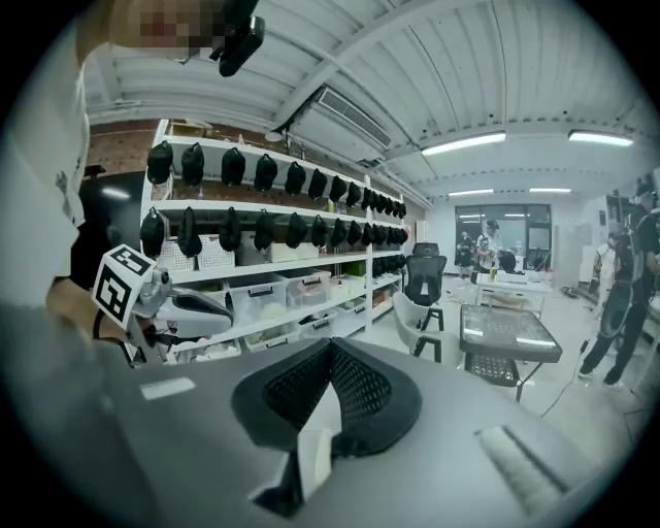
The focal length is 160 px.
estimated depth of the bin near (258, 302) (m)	1.0
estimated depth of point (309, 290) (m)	1.3
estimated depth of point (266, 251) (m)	1.1
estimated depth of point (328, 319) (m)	1.4
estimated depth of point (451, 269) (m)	4.6
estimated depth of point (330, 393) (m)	1.0
